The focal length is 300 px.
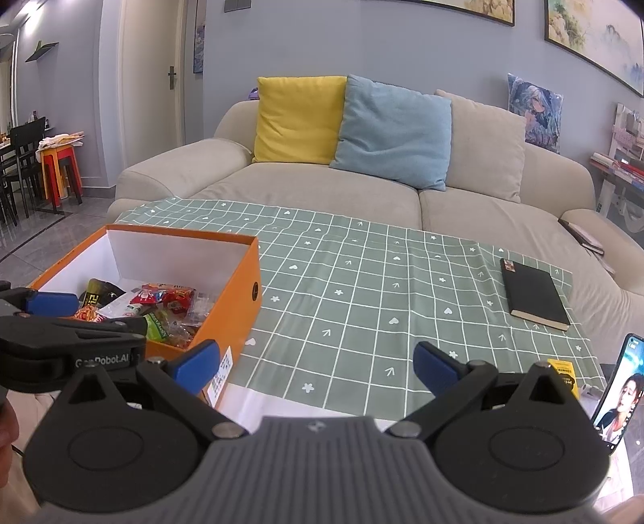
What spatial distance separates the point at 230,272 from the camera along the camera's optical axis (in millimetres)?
442

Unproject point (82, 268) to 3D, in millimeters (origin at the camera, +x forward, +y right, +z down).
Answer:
(380, -382, -7)

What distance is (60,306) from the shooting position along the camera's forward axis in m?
0.168

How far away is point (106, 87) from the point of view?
155.9 cm

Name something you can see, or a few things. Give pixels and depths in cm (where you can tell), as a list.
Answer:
- small yellow pack [566,373]
- phone [616,391]
- black notebook [533,294]: 50.2 cm

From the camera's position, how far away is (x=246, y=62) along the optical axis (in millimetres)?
1321

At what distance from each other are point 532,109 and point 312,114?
41.26 inches

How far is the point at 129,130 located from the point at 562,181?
3028 millimetres

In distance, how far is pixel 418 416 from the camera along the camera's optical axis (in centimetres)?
6.2

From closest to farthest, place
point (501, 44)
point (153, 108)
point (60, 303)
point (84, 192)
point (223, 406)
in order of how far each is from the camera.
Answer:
point (60, 303) → point (223, 406) → point (501, 44) → point (84, 192) → point (153, 108)

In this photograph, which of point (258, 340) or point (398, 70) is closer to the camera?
point (258, 340)

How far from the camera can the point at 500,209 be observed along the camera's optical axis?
2.921 ft

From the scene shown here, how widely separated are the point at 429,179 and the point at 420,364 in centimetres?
102.5

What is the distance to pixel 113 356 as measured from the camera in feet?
0.360

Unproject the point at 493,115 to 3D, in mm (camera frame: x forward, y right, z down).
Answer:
(981, 734, -657)

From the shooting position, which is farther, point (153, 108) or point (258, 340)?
point (153, 108)

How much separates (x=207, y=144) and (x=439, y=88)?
112.6 cm

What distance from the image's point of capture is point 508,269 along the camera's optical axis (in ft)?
1.897
